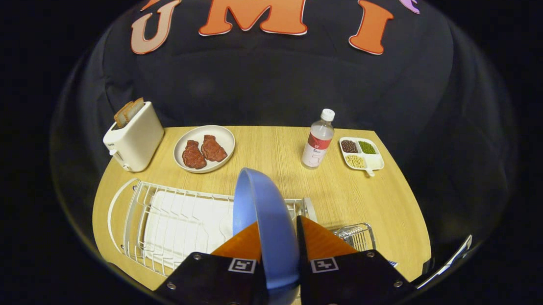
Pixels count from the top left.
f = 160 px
- Which is nearer to the camera, would you say: the divided tray located at (361, 154) or the blue plate located at (263, 224)?
= blue plate
- Which is nearer to the camera, would you say: point (176, 101) or the capped bottle located at (317, 141)?
= capped bottle located at (317, 141)
- Which is nearer to the camera, would you say: point (185, 219) or the pale plate located at (204, 148)?
= point (185, 219)
- Which is nearer to the camera, would you say: point (359, 221) or the wooden table located at (268, 151)?
= point (359, 221)
- Which is nearer to the camera, would you say: point (376, 110) or point (336, 41)?
= point (336, 41)
- Where along the depth axis is point (394, 200), counting from the camera in metres?
= 0.343
